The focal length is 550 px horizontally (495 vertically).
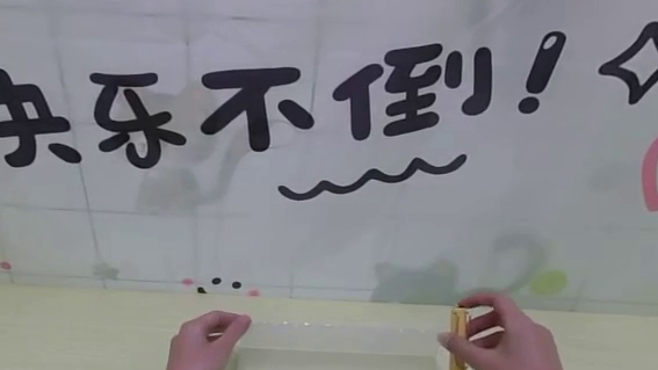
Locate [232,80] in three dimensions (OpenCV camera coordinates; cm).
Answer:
(-9.4, -11.1, 53.9)

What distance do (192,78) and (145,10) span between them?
7.6 centimetres

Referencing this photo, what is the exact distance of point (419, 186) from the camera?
63.8cm

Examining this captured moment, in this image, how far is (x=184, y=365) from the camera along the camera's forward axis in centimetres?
46.3

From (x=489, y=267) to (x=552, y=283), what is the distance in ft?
0.288

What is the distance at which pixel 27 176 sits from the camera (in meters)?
0.581

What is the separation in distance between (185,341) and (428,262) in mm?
326

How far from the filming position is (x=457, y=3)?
20.86 inches

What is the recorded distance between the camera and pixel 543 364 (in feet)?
1.416

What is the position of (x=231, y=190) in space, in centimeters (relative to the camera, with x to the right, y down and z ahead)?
(-10.9, 0.7, 60.9)

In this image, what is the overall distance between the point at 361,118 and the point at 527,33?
171mm

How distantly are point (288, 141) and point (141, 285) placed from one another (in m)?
0.294

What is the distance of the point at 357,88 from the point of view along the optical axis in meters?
0.555

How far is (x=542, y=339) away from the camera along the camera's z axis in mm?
452

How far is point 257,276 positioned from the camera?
68.7 cm

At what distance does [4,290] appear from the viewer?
0.661 m

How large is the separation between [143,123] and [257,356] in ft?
0.994

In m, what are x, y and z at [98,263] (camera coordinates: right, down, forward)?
(-0.289, 0.108, 0.660)
